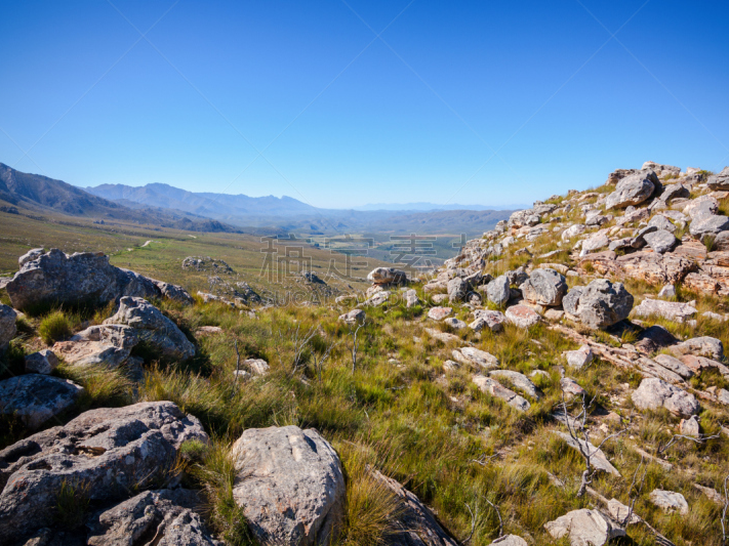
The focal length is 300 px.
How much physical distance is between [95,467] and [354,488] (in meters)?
2.13

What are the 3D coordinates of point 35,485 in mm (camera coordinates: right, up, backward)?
(-2310, -1503, -2239)

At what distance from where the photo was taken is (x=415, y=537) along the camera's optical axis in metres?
2.85

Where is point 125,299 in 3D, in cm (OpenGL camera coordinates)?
(-438, -50, -577)

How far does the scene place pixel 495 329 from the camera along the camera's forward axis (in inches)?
314

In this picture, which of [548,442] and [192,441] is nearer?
[192,441]

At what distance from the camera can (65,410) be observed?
3.46 meters

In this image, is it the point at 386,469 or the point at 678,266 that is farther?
the point at 678,266

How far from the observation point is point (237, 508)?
2.49 m

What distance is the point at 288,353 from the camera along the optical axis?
6729 millimetres

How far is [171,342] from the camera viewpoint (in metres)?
5.53

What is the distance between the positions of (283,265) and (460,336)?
69.2 meters

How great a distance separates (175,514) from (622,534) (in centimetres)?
429

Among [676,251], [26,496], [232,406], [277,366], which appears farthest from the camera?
[676,251]

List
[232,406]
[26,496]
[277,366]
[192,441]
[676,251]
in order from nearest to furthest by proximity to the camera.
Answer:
[26,496], [192,441], [232,406], [277,366], [676,251]

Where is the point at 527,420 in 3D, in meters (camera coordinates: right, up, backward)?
(2.92, -2.64, -5.13)

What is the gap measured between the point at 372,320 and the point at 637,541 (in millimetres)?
7198

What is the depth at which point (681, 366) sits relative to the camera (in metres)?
5.73

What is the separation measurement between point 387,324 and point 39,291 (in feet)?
25.6

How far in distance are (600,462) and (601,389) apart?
2112mm

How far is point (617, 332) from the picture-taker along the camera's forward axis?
23.0 feet

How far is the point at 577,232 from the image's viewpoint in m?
13.7

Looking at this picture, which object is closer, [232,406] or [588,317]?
[232,406]
